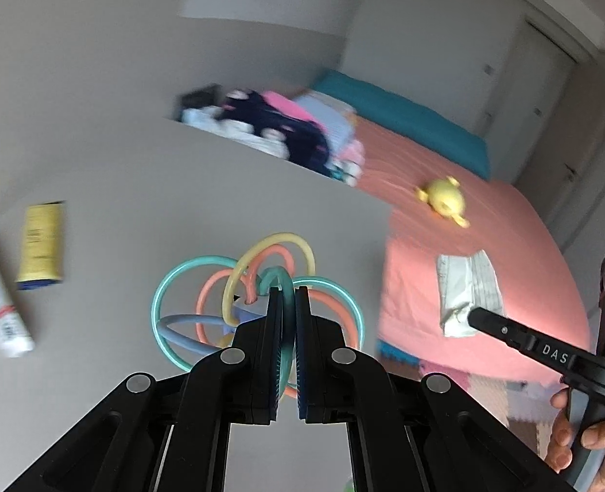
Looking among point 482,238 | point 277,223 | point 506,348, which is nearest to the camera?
point 277,223

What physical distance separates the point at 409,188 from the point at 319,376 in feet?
4.29

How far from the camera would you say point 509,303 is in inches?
36.28

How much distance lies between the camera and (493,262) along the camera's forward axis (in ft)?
3.52

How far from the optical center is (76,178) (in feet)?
1.12

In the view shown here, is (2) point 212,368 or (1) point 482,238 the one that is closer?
(2) point 212,368

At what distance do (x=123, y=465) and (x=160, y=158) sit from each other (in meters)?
0.47

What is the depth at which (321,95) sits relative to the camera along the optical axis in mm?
1609

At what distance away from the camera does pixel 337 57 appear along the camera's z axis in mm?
2241

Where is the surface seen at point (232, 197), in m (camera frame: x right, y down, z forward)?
(-0.098, -0.067, 0.413)

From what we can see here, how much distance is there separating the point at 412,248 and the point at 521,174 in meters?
3.08

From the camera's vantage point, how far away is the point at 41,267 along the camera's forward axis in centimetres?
21.6

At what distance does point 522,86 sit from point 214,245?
3662mm

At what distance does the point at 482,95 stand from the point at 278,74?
2.57m

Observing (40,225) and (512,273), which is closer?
(40,225)

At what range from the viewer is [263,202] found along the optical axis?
1.393 ft

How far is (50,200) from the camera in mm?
296

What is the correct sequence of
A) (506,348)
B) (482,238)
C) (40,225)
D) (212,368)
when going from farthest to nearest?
(482,238) → (506,348) → (40,225) → (212,368)

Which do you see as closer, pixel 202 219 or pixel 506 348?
pixel 202 219

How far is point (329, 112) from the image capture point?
1.14 m

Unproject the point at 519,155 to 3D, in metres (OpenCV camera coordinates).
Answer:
(2.659, -1.056, 2.844)

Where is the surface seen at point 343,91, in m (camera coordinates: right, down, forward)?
(0.278, -1.009, 1.785)

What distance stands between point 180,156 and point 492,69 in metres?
3.24
